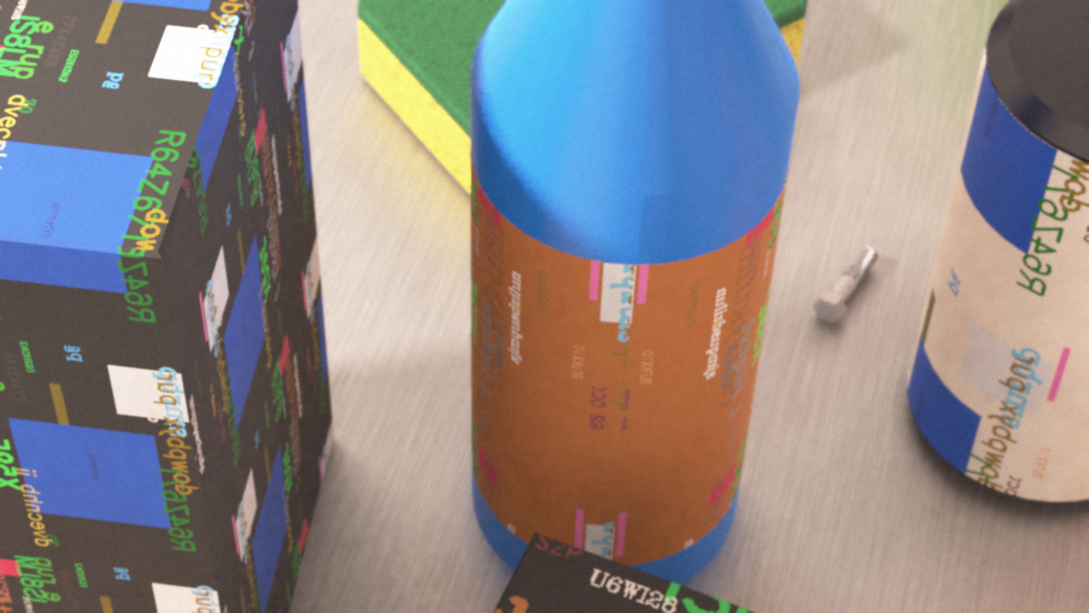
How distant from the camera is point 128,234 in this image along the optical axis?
34.6cm

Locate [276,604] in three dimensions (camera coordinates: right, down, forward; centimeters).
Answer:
(-6.1, 6.8, 48.3)

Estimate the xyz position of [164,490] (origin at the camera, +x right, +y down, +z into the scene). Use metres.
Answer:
(-0.070, 0.034, 0.393)

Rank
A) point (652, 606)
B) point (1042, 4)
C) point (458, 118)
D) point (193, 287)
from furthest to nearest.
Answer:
point (458, 118) > point (1042, 4) > point (652, 606) > point (193, 287)

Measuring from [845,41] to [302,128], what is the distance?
242 millimetres

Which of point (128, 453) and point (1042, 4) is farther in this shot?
point (1042, 4)

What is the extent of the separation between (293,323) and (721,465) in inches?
4.03

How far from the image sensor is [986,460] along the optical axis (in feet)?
1.700

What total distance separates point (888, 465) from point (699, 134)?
16.4 cm

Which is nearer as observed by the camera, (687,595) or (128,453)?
(128,453)

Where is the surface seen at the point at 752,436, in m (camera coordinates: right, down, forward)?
(0.053, 0.033, 0.539)

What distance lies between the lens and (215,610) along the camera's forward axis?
0.421 m

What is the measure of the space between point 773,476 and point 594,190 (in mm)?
152

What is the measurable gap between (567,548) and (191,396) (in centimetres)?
9.8

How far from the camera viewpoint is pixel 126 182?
1.162 ft

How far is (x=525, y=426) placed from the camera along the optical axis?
46.6 centimetres

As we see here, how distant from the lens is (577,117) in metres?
0.398

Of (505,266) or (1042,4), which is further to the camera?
(1042,4)

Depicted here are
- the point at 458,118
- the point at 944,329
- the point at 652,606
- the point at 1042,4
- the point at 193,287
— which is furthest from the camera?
the point at 458,118

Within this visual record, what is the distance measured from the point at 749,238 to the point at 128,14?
0.130 m

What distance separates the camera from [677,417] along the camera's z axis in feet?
1.495

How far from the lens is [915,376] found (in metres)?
0.534

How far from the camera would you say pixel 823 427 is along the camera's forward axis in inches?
21.32
